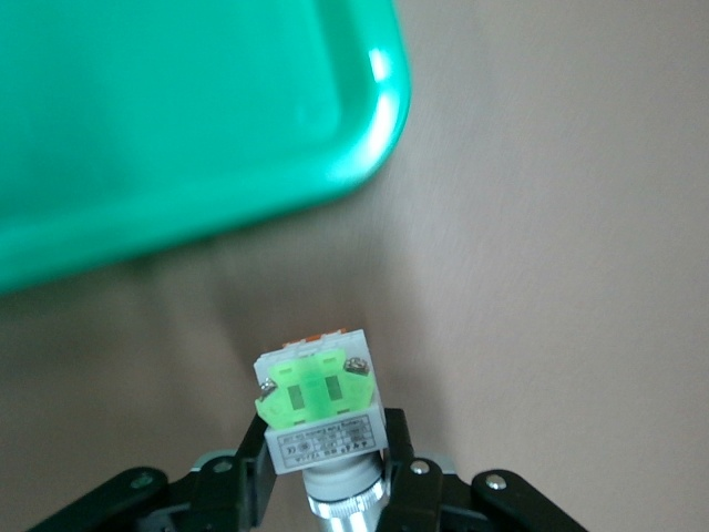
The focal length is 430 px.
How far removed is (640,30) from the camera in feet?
0.531

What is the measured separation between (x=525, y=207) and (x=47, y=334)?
19.9cm

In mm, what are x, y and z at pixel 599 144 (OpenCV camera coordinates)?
(95, -50, 167)

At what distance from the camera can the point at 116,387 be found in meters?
0.175

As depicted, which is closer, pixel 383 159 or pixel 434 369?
pixel 383 159

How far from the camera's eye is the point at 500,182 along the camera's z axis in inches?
6.63

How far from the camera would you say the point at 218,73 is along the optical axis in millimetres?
161

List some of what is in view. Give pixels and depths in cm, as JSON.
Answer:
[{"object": "green button", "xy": [319, 407], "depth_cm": 12.8}]

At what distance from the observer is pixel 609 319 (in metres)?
0.176

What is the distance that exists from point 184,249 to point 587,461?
0.191 metres

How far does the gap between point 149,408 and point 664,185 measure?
0.228 metres

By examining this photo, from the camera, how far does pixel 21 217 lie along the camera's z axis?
0.164 meters

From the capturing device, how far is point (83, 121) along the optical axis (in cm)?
16.2

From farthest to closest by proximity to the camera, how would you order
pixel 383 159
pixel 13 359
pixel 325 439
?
pixel 13 359, pixel 383 159, pixel 325 439

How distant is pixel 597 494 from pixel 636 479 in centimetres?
1.8

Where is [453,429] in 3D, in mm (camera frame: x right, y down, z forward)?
(40, 67, 180)

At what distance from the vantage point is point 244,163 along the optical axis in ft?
0.539

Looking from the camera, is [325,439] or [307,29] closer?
[325,439]
